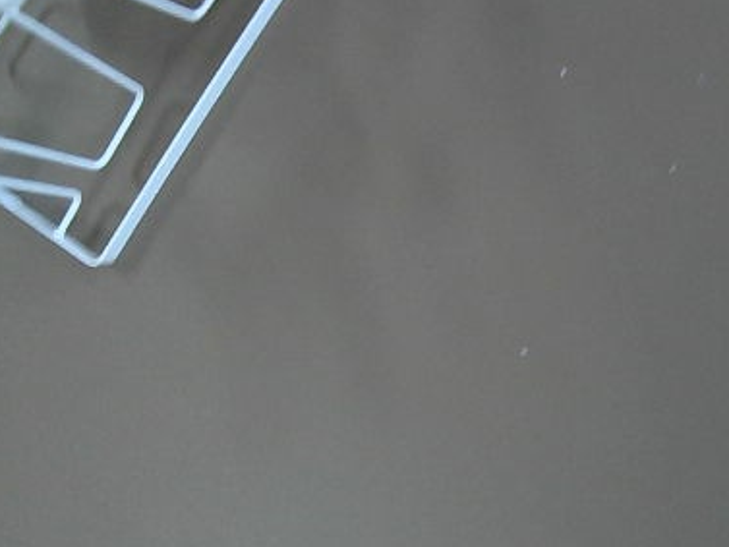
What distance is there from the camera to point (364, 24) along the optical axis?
0.36 m

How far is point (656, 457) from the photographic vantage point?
0.32 meters

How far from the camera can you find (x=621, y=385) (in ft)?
1.07

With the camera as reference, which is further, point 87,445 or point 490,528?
point 87,445

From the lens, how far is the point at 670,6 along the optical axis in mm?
316

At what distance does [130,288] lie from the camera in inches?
15.48

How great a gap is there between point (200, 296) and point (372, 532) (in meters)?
0.12

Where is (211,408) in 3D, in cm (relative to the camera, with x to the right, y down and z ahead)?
(-6.4, 5.7, 38.3)

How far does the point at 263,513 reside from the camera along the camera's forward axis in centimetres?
37.7

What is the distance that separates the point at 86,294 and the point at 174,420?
0.222 ft

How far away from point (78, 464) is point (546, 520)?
0.21m

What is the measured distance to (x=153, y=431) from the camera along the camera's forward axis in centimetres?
39.2

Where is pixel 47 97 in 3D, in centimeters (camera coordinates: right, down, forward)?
(-14.2, -7.9, 41.6)

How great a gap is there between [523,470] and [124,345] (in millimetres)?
178

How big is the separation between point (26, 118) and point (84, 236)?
6.2 centimetres

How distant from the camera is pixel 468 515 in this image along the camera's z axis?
0.35 m

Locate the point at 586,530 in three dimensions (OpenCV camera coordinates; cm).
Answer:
(8.4, 9.7, 33.2)

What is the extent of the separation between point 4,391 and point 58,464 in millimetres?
42

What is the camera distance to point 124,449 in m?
0.40
